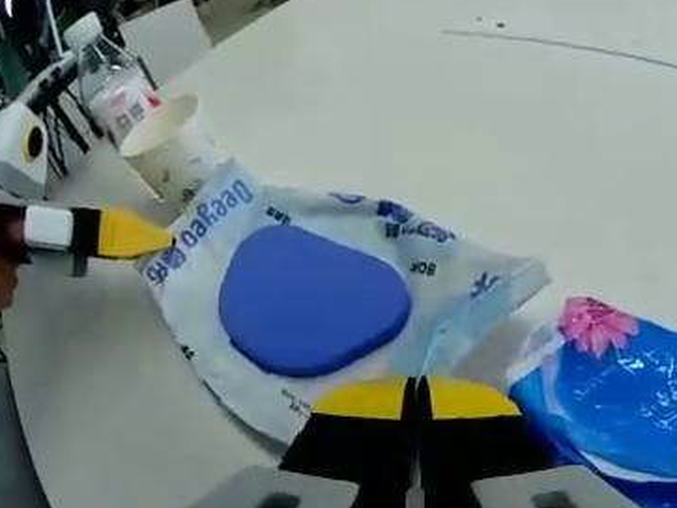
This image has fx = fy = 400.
Tell me how far it is between the blue tissue packet at pixel x=674, y=411 and the point at x=116, y=353. Use cm. Reply in plain English. The Euclidean distance from the blue tissue packet at pixel x=674, y=411 to the point at x=116, y=353 measures 31.4 centimetres.
I want the one farther from the camera, the point at x=116, y=353 or the point at x=434, y=355. Reply in plain English. Looking at the point at x=116, y=353 and the point at x=434, y=355, the one further back is the point at x=116, y=353.
The point at x=128, y=432 — depth? Use cm. Reply in plain English. From the look of it, the point at x=128, y=432 is 20.1 centimetres from the camera.
How far back from the lens is the point at x=296, y=355? Use cm. Reply in plain English. The z-distance from the camera to the point at x=296, y=355 is 16.9 centimetres.
Which is nearer to the camera, would you say: the blue tissue packet at pixel x=674, y=411 or the point at x=103, y=363? Reply in plain English. For the blue tissue packet at pixel x=674, y=411 versus the point at x=103, y=363, closer to the camera is the blue tissue packet at pixel x=674, y=411.
